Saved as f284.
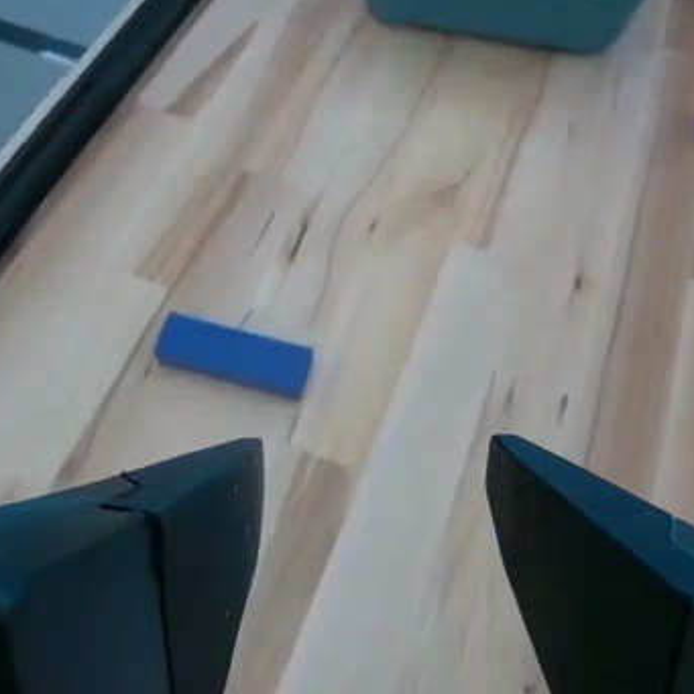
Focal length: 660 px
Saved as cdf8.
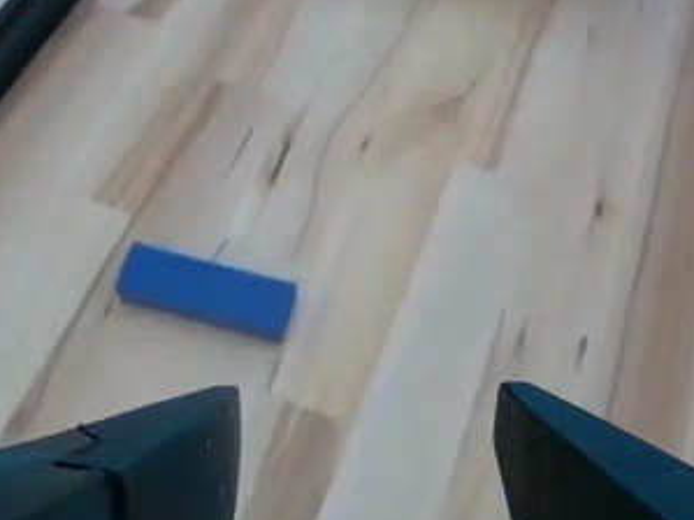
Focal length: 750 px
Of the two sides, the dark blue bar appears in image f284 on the left.
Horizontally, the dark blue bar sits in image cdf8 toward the left.
